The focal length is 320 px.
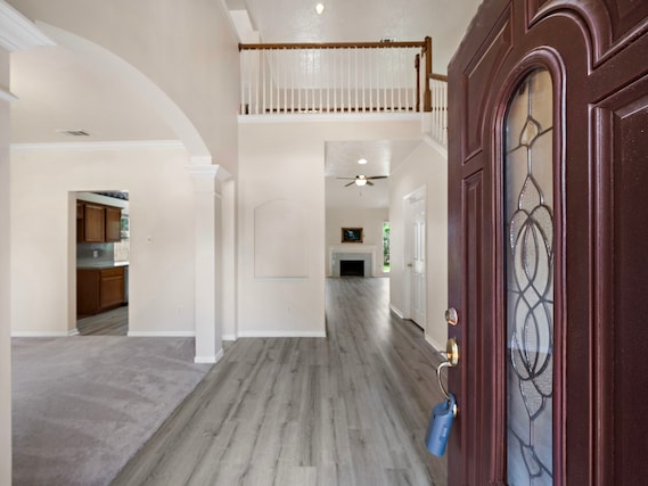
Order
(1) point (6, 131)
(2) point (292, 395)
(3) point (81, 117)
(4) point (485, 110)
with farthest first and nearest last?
(3) point (81, 117)
(2) point (292, 395)
(1) point (6, 131)
(4) point (485, 110)

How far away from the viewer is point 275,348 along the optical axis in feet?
12.9

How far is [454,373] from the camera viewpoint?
114 centimetres

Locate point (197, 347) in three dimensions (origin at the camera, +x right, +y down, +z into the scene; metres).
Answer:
(-1.41, 1.17, 3.49)

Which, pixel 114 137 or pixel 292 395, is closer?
pixel 292 395

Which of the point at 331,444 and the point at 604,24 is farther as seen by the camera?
the point at 331,444

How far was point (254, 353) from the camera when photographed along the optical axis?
3.77 metres

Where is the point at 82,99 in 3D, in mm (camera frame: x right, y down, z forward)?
(-2432, -1443, 3143)

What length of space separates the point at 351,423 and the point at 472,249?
1.85 m

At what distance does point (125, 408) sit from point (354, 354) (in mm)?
2310

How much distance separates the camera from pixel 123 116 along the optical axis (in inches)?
141

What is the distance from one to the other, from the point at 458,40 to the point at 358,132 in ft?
9.07

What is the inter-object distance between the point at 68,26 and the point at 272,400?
108 inches

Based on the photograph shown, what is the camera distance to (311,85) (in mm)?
6189

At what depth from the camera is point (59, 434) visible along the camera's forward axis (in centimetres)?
216

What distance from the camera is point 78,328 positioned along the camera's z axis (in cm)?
494

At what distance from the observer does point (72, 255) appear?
181 inches

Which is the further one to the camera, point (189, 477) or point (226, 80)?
point (226, 80)

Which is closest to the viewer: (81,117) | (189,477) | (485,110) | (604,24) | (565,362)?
(604,24)

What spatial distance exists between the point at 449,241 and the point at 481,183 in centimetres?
30

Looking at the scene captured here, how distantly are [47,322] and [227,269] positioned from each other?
9.23 ft

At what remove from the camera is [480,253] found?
0.97 meters

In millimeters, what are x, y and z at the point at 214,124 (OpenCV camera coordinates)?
(-1237, -1335, 3544)
